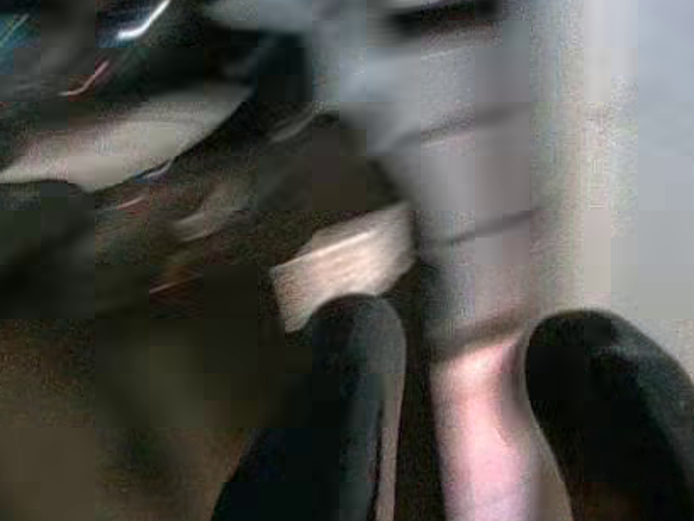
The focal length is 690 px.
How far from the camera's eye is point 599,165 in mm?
372

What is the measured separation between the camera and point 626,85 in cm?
34.0

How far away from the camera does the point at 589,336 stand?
84mm

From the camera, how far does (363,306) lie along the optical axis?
0.092 metres

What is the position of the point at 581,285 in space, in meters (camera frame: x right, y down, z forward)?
(0.144, 0.016, 0.410)

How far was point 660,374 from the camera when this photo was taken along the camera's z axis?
0.071 m

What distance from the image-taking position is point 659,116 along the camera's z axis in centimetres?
32.7

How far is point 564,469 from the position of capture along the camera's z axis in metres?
0.084

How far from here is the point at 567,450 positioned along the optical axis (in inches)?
3.21

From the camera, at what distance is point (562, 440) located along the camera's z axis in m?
0.084
